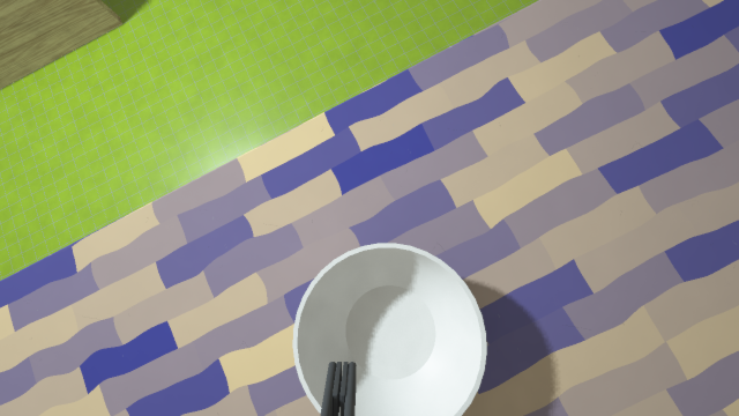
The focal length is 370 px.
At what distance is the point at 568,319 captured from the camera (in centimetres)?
25.5

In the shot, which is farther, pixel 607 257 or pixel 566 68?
pixel 566 68

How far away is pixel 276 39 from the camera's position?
1.160 meters

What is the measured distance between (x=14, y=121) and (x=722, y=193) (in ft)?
5.726

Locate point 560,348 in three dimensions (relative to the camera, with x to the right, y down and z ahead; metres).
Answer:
(0.132, 0.097, 0.253)

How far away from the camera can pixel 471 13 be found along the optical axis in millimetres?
1100

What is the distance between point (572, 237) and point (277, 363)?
0.770ft

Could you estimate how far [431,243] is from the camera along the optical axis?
0.903 ft

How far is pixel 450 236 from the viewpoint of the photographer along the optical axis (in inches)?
10.80

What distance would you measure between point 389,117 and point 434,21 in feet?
3.172

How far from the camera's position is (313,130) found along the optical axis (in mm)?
302

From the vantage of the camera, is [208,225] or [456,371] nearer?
[456,371]

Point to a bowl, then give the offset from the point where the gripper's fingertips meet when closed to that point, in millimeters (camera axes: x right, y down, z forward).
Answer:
[393, 332], offset (30, 10, 91)

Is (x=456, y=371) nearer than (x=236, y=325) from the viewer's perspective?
Yes

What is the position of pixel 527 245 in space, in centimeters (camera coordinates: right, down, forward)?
(11.5, 2.7, 26.7)

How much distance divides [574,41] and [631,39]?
42 mm

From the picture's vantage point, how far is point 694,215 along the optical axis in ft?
0.846

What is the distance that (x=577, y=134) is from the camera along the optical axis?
277 millimetres
